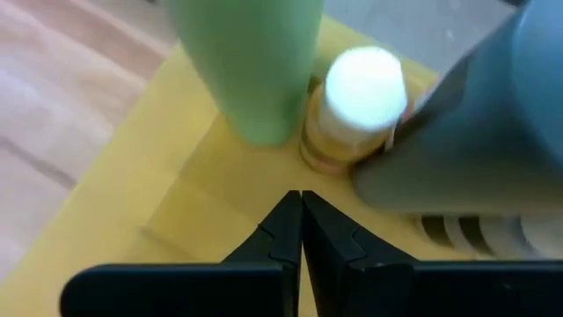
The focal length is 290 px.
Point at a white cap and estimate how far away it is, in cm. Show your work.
Pixel: (366, 100)
Edge pixels: (356, 142), (375, 47)
Apparent size = √((375 - 356)² + (142 - 47)²) = 97 px
Actual size ≈ 3.0 cm
Distance from the camera = focal length × actual size / apparent size = 290 × 3.0 / 97 = 9.0 cm
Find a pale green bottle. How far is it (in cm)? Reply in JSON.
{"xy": [249, 38], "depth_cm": 7.1}
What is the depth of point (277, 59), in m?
0.084
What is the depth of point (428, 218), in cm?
15.8
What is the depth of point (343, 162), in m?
0.131
